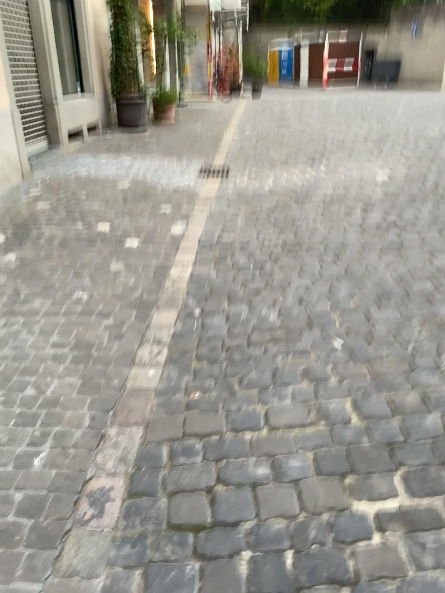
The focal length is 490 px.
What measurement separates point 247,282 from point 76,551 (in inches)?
74.9

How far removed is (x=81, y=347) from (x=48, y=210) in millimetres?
2311

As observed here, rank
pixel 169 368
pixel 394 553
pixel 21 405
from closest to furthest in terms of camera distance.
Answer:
pixel 394 553 → pixel 21 405 → pixel 169 368

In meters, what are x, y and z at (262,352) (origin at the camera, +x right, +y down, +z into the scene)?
(0.19, 0.28, 2.45)

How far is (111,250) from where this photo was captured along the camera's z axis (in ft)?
11.9

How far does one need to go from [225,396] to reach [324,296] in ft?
3.33

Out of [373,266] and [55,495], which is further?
[373,266]

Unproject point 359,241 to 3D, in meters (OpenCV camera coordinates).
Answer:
(0.99, -0.39, 3.60)

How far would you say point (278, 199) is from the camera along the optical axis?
4.62m

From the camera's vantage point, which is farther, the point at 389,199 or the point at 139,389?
the point at 389,199

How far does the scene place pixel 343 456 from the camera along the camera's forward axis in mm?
1817

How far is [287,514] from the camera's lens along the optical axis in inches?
63.8

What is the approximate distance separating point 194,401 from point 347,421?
65 cm

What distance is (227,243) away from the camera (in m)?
3.72

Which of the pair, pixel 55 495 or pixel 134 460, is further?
pixel 134 460

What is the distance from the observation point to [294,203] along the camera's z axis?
4.47 meters

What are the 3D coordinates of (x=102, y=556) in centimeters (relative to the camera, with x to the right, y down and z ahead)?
(-38, 81, 153)

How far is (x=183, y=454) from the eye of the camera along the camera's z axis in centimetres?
190

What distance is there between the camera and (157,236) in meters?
3.92

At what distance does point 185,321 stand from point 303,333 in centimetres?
66

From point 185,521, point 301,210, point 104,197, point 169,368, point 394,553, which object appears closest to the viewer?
point 394,553

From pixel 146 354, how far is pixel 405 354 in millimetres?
1259

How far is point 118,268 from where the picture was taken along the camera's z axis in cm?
336
